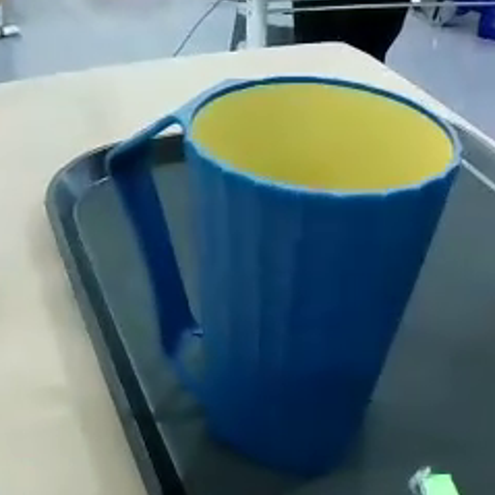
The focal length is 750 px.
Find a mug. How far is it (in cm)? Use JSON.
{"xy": [334, 245], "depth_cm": 19.1}
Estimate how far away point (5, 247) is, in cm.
37.5
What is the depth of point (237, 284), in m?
0.213
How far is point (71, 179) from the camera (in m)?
0.406
